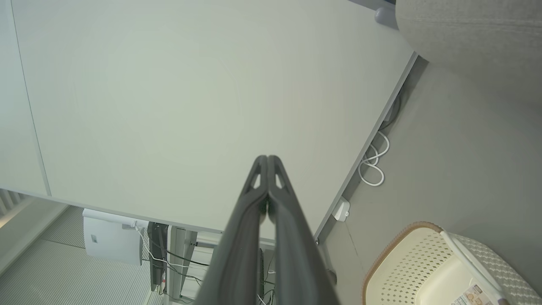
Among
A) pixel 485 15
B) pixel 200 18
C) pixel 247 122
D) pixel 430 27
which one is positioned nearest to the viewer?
pixel 485 15

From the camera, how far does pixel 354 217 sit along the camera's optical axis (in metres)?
0.848

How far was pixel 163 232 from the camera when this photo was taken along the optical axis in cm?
113.2

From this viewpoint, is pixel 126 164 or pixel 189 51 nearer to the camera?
pixel 189 51

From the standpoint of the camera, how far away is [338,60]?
621 millimetres

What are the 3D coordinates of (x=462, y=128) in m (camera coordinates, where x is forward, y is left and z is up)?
(0.498, -0.481, 0.058)

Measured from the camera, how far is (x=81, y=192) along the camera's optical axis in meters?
0.826

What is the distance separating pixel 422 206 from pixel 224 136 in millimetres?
640

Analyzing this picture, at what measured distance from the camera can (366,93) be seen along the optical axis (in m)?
0.674

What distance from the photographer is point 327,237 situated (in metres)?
1.012

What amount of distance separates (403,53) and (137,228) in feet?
4.589

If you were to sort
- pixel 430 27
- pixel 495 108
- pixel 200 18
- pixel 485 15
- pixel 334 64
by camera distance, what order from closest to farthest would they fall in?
pixel 485 15 → pixel 430 27 → pixel 495 108 → pixel 200 18 → pixel 334 64

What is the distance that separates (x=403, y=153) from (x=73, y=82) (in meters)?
1.070

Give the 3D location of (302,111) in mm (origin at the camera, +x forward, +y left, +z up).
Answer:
(695, -110, 133)

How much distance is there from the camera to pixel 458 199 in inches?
18.63

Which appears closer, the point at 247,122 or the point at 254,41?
the point at 254,41

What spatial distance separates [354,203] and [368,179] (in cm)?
12.4

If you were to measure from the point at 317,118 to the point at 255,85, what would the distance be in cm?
23.9

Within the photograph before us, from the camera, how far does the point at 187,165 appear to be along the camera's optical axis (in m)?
0.781

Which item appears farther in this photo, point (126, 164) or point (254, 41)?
point (126, 164)

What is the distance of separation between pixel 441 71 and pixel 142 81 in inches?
35.14

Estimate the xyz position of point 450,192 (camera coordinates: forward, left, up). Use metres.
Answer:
(0.494, -0.447, -0.102)

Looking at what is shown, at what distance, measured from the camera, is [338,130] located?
734mm
